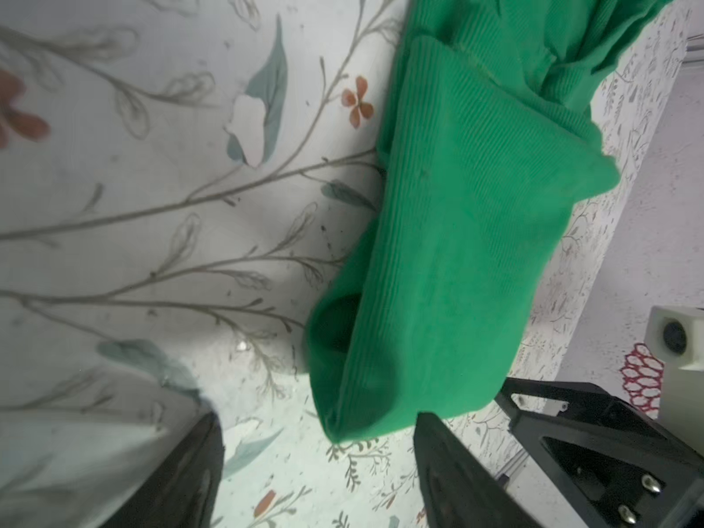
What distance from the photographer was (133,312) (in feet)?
0.22

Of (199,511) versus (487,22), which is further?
(487,22)

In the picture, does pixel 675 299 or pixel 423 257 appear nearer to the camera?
pixel 423 257

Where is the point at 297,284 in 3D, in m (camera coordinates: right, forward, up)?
(-0.020, 0.101, -0.007)

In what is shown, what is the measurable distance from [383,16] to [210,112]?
66mm

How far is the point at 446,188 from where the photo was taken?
107mm

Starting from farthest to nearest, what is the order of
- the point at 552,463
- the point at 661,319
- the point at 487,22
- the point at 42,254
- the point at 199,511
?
the point at 661,319 → the point at 552,463 → the point at 487,22 → the point at 199,511 → the point at 42,254

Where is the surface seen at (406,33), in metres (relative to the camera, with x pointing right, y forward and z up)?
(0.018, 0.103, 0.074)

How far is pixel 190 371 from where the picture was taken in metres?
0.08

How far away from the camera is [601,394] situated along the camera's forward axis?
232 mm

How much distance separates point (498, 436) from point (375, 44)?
1.472 feet

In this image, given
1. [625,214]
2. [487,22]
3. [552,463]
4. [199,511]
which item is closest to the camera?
[199,511]

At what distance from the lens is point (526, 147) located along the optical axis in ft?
0.40

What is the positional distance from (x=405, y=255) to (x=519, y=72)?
0.316ft

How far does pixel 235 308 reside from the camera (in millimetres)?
87

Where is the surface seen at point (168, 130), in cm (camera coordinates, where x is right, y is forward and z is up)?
(-4.2, 6.4, 2.9)

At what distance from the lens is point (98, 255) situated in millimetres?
60

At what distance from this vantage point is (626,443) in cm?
17.8

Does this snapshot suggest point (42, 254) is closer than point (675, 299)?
Yes

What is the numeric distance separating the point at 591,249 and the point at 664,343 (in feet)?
0.98

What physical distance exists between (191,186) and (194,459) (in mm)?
66

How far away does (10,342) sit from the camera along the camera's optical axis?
5.4cm

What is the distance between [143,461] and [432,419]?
8.4cm
